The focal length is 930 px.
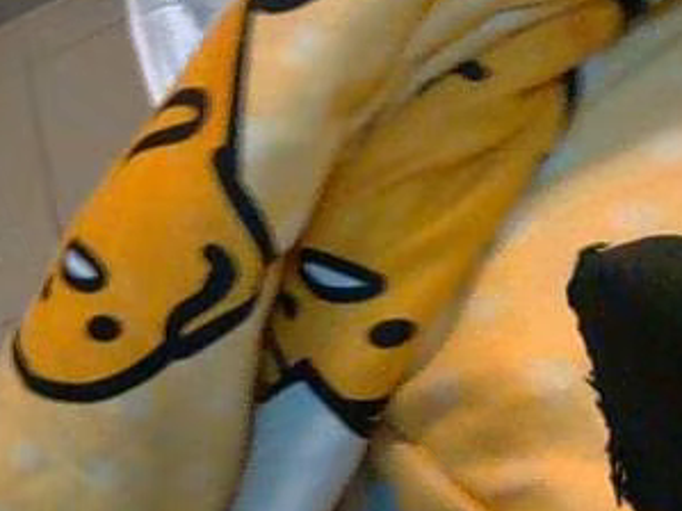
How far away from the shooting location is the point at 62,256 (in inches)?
9.80

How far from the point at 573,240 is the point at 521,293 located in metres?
0.018

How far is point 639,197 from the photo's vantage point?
23.8 cm

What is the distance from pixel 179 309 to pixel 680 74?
0.145 m

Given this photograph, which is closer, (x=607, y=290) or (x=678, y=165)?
(x=607, y=290)

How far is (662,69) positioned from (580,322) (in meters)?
0.170

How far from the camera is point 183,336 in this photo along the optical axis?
0.769ft

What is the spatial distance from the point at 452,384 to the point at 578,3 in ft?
0.330

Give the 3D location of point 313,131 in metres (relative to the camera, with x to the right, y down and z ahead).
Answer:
(-0.007, -0.030, 0.226)

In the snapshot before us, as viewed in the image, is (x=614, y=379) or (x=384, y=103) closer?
(x=614, y=379)

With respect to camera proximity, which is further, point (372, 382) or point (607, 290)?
point (372, 382)

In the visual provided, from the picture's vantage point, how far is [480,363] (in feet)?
0.761

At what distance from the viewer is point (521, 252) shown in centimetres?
24.2

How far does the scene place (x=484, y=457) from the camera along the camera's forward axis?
0.224 metres

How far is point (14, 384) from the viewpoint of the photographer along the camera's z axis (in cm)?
25.4

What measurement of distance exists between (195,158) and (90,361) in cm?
6.1

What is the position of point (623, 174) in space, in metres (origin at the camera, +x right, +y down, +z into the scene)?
(0.070, -0.021, 0.244)

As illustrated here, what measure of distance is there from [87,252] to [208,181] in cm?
4.2

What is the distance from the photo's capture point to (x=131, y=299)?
23.3 centimetres

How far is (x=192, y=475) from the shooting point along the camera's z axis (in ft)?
0.840

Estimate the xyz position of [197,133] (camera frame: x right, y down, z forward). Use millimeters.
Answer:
(-35, -30, 226)
